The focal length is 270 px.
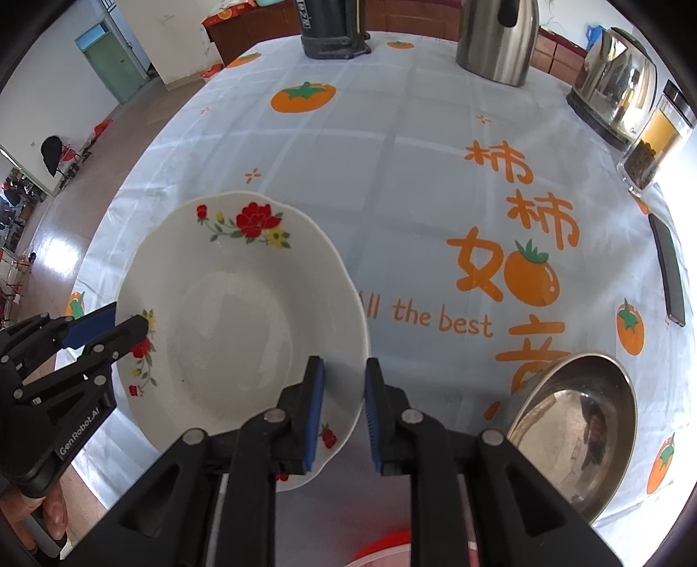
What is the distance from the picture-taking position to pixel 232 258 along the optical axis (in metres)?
0.15

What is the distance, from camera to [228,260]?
0.500 feet

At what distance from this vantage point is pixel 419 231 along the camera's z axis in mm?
199

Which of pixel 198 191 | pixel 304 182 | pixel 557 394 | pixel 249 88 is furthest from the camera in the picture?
pixel 249 88

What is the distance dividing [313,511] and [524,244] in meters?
0.27

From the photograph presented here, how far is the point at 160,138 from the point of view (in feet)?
1.06

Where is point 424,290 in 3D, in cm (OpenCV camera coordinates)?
(5.9, -0.6, 18.4)

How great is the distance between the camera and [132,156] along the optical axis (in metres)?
1.84

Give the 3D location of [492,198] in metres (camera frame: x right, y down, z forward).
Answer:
(0.136, -0.090, 0.200)

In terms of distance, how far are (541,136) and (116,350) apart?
47.2 centimetres

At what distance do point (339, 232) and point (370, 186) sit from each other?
55 millimetres

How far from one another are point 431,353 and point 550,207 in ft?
0.63

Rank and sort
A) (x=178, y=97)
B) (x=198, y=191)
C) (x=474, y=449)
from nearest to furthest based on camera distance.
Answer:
(x=474, y=449) < (x=198, y=191) < (x=178, y=97)

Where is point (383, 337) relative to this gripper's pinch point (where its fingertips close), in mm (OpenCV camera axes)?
(27, -10, 49)

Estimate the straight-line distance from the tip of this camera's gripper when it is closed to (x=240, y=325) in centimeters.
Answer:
6.9

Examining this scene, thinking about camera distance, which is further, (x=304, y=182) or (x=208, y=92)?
(x=208, y=92)

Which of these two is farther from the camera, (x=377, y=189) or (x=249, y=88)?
(x=249, y=88)

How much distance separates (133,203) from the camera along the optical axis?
0.27m

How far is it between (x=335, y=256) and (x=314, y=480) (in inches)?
5.92

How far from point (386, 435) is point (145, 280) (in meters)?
0.18

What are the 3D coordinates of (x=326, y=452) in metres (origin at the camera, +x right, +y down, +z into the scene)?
(-0.007, 0.074, 0.112)

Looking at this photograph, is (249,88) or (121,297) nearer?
(121,297)

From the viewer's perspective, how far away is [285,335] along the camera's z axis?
145 mm

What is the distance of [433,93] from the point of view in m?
0.26

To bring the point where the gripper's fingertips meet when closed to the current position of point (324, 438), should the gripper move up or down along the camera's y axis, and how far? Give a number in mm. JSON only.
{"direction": "down", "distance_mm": 31}

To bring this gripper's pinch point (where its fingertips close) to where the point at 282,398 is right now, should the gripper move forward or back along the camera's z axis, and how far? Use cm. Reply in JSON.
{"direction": "back", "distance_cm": 3.5}

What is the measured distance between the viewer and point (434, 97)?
0.26 m
